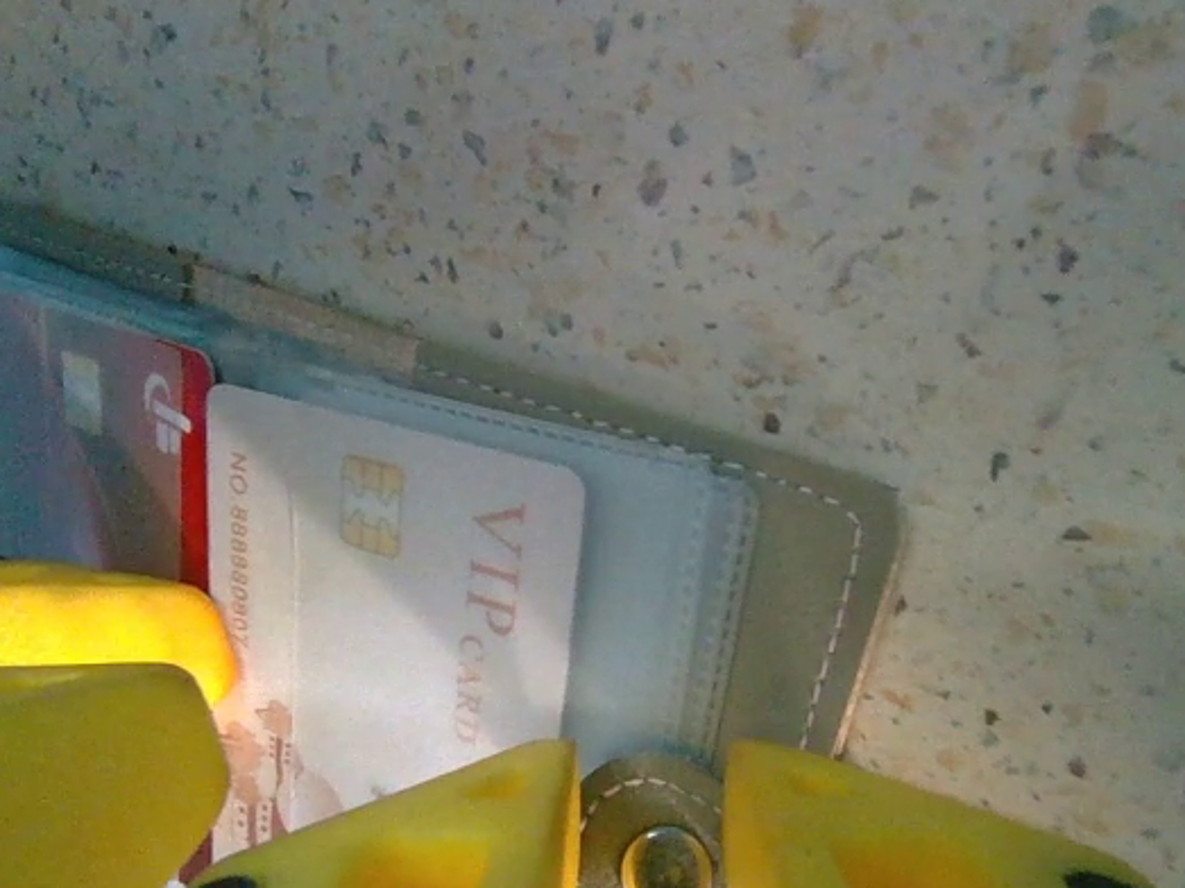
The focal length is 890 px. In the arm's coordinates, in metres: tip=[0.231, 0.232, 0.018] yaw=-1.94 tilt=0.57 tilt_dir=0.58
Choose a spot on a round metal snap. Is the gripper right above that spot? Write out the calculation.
Round metal snap: pixel (662, 873)
Spot straight below the gripper: (660, 779)
Gap right in the image: about 0.001 m
Gap up in the image: about -0.010 m
Image right, in the arm's axes = (cos(yaw), sin(yaw)) = (cos(-1.94), sin(-1.94)) = (-0.361, -0.933)
Image up, in the arm's axes = (-sin(yaw), cos(yaw)) = (0.933, -0.361)
Move = gap right * image right + gap up * image up = 0.001 * (-0.361, -0.933) + (-0.010) * (0.933, -0.361) = (-0.010, 0.003) m
Goal = tip + move = (0.231, 0.232) + (-0.010, 0.003) = (0.221, 0.235) m
Distance to move = sqrt((-0.010)^2 + 0.003^2) = 0.010 m
Lined up (within 0.02 m)? 0.010 < 0.02, so yes
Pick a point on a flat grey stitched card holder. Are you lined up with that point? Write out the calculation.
Flat grey stitched card holder: pixel (810, 560)
Spot straight below the gripper: (660, 779)
Gap right in the image: about 0.014 m
Gap up in the image: about 0.024 m
Image right, in the arm's axes = (cos(yaw), sin(yaw)) = (cos(-1.94), sin(-1.94)) = (-0.361, -0.933)
Image up, in the arm's axes = (-sin(yaw), cos(yaw)) = (0.933, -0.361)
Move = gap right * image right + gap up * image up = 0.014 * (-0.361, -0.933) + 0.024 * (0.933, -0.361) = (0.017, -0.022) m
Goal = tip + move = (0.231, 0.232) + (0.017, -0.022) = (0.248, 0.210) m
Distance to move = sqrt(0.017^2 + (-0.022)^2) = 0.028 m
Lined up (within 0.02 m)? 0.028 >= 0.02, so no
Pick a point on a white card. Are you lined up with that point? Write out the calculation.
White card: pixel (424, 583)
Spot straight below the gripper: (660, 779)
Gap right in the image: about -0.031 m
Gap up in the image: about 0.018 m
Image right, in the arm's axes = (cos(yaw), sin(yaw)) = (cos(-1.94), sin(-1.94)) = (-0.361, -0.933)
Image up, in the arm's axes = (-sin(yaw), cos(yaw)) = (0.933, -0.361)
Move = gap right * image right + gap up * image up = -0.031 * (-0.361, -0.933) + 0.018 * (0.933, -0.361) = (0.028, 0.022) m
Goal = tip + move = (0.231, 0.232) + (0.028, 0.022) = (0.259, 0.254) m
Distance to move = sqrt(0.028^2 + 0.022^2) = 0.036 m
Lined up (within 0.02 m)? 0.036 >= 0.02, so no
